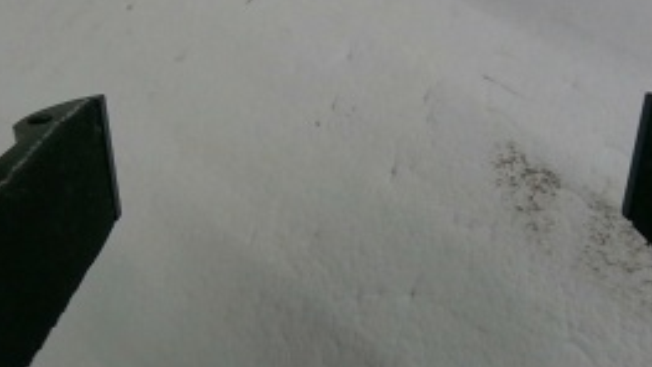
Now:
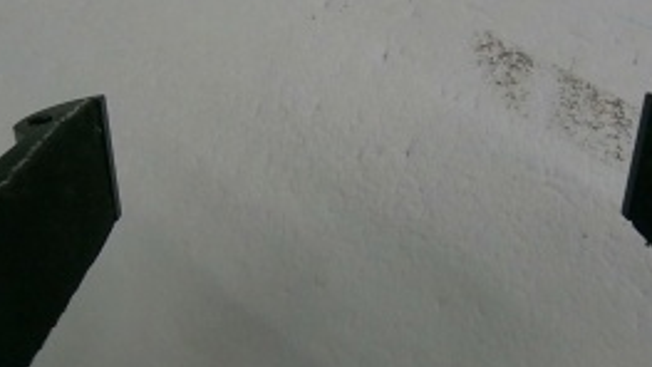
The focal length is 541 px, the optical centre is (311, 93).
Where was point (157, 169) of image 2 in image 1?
[145, 304]
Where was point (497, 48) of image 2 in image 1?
[519, 164]
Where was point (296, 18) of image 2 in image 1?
[299, 124]
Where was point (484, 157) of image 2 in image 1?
[498, 304]
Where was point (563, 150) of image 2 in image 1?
[591, 297]
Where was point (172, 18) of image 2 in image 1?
[169, 122]
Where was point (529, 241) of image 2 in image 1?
out of view
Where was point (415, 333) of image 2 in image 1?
out of view
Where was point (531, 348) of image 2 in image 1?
out of view
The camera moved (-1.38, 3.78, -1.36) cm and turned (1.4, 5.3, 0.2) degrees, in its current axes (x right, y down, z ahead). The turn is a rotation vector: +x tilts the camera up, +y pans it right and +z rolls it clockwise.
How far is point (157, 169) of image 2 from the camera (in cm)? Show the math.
Match in image 1: (145, 304)
Lens distortion: small
With the camera's turn undone = (145, 304) rotated by (-1.4, -5.3, -0.2) degrees = (87, 328)
Parallax in y = 328 - 169 = 159 px
Pixels from centre = 328 - 93 = 235 px
Depth = (focal length * move down - pixels from centre * move ahead) / parallax = (541 * 3.78 - 235 * (-1.36)) / 159 = (2044.98 - (-319.6)) / 159 = 2364.58 / 159 = 14.9 cm
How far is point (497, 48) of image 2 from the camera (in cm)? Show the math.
Match in image 1: (519, 164)
Lens distortion: small
With the camera's turn undone = (519, 164) rotated by (-1.4, -5.3, -0.2) degrees = (464, 175)
Parallax in y = 175 - 48 = 127 px
Pixels from centre = 175 - 93 = 82 px
Depth = (focal length * move down - pixels from centre * move ahead) / parallax = (541 * 3.78 - 82 * (-1.36)) / 127 = (2044.98 - (-111.52)) / 127 = 2156.5 / 127 = 17.0 cm
